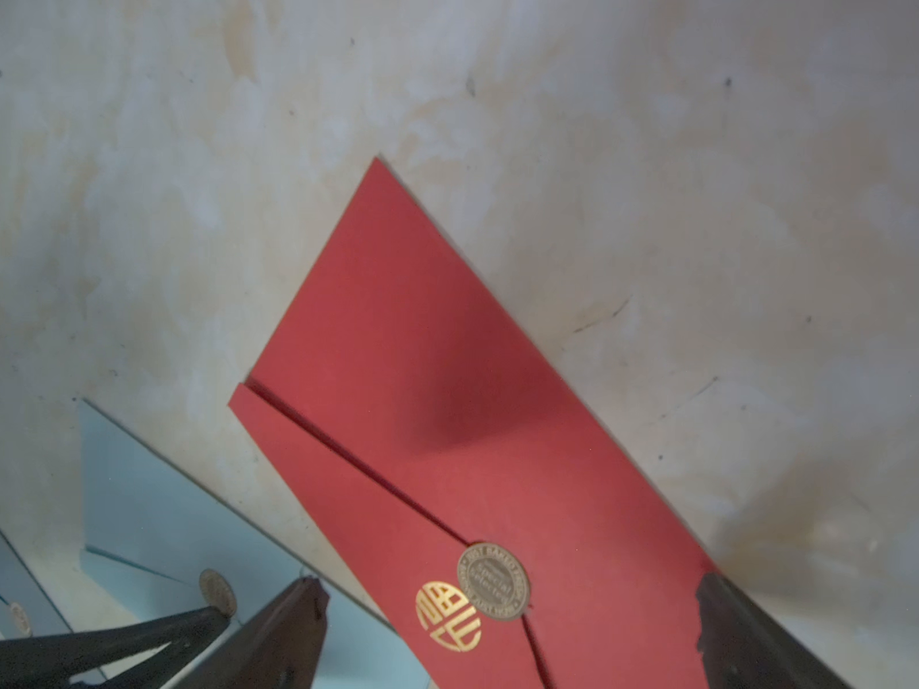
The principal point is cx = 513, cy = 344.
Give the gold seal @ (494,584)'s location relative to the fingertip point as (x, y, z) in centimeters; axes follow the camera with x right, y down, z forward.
(-0.6, 1.5, 3.0)
